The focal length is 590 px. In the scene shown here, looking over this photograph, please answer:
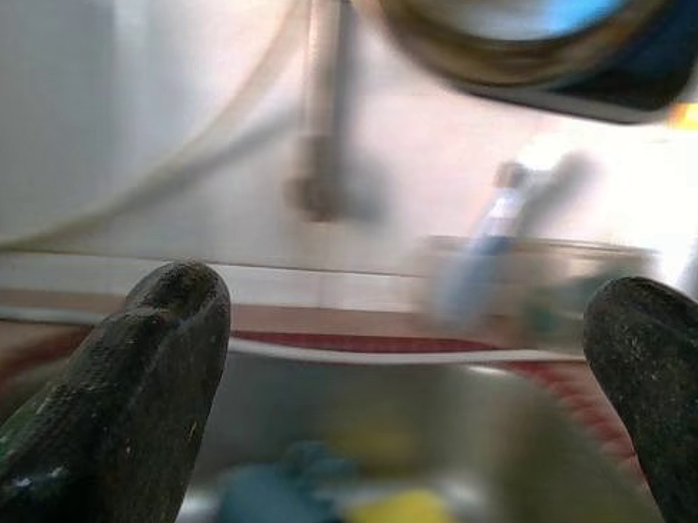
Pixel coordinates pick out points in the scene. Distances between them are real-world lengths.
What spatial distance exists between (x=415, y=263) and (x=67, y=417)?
1.661 ft

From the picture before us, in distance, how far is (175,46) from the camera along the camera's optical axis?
18.71 inches

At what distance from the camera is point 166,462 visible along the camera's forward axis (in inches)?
3.04

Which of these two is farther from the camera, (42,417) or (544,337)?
(544,337)

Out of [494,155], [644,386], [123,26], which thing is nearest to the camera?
[644,386]

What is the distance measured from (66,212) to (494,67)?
1.249ft

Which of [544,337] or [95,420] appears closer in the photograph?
[95,420]

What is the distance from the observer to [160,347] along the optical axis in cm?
7.3

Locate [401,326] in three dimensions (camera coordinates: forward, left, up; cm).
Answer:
(53.5, -4.8, -6.0)

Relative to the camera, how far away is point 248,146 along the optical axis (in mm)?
503

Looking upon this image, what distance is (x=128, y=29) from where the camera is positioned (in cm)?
46.8

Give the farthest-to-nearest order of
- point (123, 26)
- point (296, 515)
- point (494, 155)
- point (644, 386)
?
point (494, 155)
point (123, 26)
point (296, 515)
point (644, 386)

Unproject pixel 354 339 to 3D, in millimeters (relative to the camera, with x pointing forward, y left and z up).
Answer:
(499, -4, -67)

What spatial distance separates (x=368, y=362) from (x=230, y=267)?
0.16m

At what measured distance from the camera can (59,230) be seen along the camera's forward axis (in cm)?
49.8

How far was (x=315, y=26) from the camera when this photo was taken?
48.3cm

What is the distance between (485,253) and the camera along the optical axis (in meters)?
0.50

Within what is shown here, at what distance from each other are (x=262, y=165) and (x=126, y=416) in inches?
18.11

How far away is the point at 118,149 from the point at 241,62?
0.418 ft

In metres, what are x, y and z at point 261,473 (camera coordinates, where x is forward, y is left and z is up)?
(0.443, 0.068, -0.163)

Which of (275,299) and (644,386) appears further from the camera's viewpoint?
(275,299)

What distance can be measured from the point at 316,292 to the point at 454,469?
8.05 inches

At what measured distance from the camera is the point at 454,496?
1.660 feet
